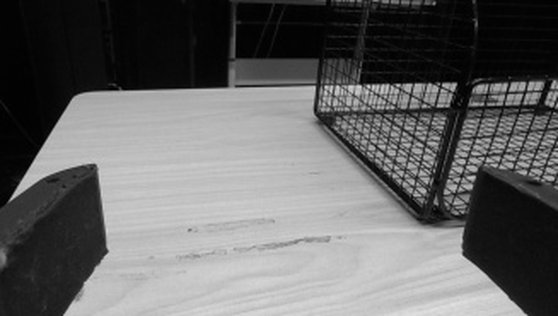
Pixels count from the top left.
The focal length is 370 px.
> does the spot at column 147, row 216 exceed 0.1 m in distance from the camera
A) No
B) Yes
B)
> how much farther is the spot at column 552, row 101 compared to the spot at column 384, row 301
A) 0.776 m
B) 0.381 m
B)
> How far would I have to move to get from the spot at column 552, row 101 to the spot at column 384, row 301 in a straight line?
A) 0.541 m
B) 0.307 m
A)
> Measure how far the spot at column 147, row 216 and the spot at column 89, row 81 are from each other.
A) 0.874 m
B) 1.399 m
B)
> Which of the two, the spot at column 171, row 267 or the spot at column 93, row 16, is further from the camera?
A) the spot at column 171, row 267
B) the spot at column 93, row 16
B)
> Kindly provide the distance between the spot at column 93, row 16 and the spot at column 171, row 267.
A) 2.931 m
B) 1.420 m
B)
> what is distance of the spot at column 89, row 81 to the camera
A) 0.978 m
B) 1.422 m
B)
